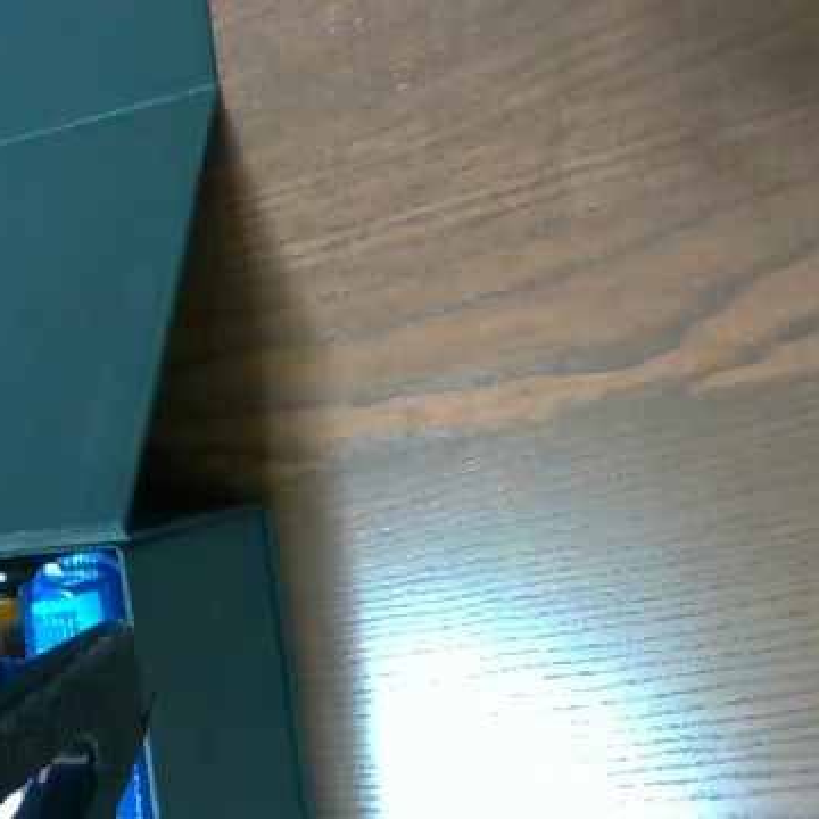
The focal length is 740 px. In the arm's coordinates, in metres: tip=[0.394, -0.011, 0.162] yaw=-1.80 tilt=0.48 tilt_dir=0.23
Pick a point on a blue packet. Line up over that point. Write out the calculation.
Blue packet: pixel (71, 599)
Where the gripper would land: (604, 505)
Gap right in the picture ≈ -0.153 m
Gap up in the picture ≈ -0.023 m
Picture right, in the arm's axes = (cos(yaw), sin(yaw)) = (cos(-1.80), sin(-1.80)) = (-0.227, -0.974)
Picture up, in the arm's axes = (-sin(yaw), cos(yaw)) = (0.974, -0.227)
Move = gap right · picture right + gap up · picture up = -0.153 · (-0.227, -0.974) + (-0.023) · (0.974, -0.227) = (0.012, 0.154) m
Goal = tip + move = (0.394, -0.011) + (0.012, 0.154) = (0.406, 0.143) m
Distance to move = √(0.012² + 0.154²) = 0.154 m
Lined up before moving (within 0.02 m)? 0.154 ≥ 0.02, so no
